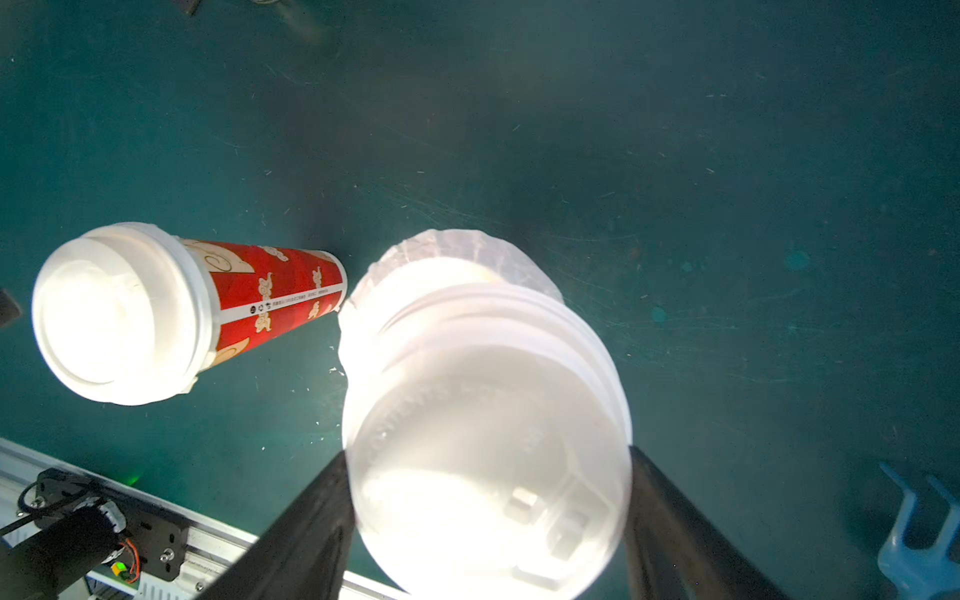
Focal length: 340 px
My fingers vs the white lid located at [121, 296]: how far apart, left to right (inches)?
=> left 6.9
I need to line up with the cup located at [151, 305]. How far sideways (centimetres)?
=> left 15.7
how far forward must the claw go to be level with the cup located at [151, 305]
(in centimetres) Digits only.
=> 7.4
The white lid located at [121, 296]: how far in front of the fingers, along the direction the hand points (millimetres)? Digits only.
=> 79
